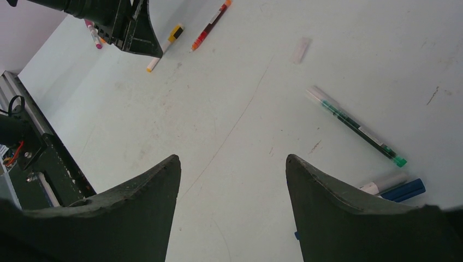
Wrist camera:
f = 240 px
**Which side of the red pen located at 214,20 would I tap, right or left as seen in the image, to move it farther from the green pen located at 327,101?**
right

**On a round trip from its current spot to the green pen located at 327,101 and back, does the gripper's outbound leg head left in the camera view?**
no

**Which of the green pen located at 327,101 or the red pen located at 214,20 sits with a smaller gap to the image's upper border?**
the red pen

